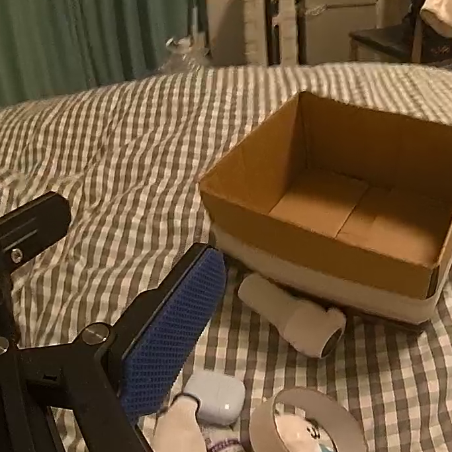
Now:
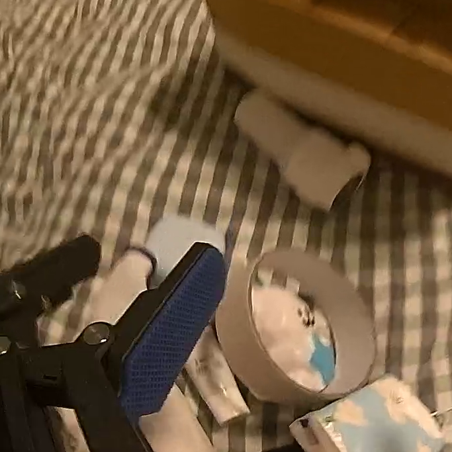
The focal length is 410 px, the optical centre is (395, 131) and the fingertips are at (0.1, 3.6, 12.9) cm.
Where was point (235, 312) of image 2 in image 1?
[263, 431]
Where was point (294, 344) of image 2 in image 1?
[308, 450]
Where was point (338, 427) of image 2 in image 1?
out of view
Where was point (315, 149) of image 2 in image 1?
[303, 315]
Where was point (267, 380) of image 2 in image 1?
out of view
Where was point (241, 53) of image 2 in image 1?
[237, 248]
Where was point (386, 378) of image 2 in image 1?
out of view
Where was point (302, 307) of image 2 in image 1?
[310, 426]
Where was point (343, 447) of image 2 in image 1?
out of view
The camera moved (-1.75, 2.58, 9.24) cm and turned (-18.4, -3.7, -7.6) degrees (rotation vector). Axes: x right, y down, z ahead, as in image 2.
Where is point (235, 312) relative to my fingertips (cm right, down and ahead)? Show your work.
Match in image 1: (263, 431)
Lens distortion: too large to triangulate
Depth ≈ 16.6 cm
Right of the camera ≈ -7.4 cm
Down from the camera ≈ 8.4 cm
Offset = (right, down, depth) - fingertips = (-7.4, 8.4, 16.6) - (0.1, 3.6, 12.9) = (-7.5, 4.8, 3.7) cm
Would the fingertips close on that exact spot? no
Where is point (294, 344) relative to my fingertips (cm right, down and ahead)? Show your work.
Match in image 1: (308, 450)
Lens distortion: too large to triangulate
Depth ≈ 17.1 cm
Right of the camera ≈ -4.8 cm
Down from the camera ≈ 10.1 cm
Offset = (right, down, depth) - fingertips = (-4.8, 10.1, 17.1) - (0.1, 3.6, 12.9) = (-4.9, 6.5, 4.2) cm
Would the fingertips close on that exact spot? no
